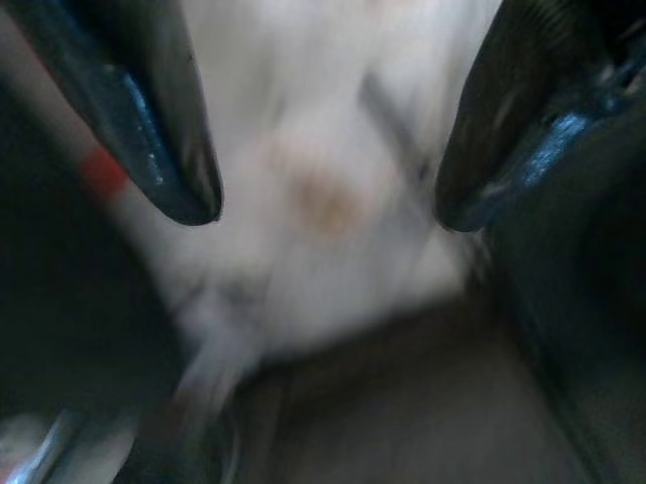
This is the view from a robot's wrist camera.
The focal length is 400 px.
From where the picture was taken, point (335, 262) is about 0.901 metres away.
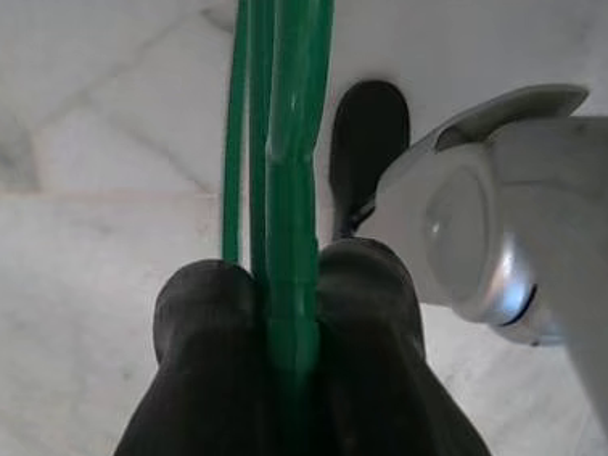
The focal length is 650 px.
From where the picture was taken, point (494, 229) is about 0.276 metres away.
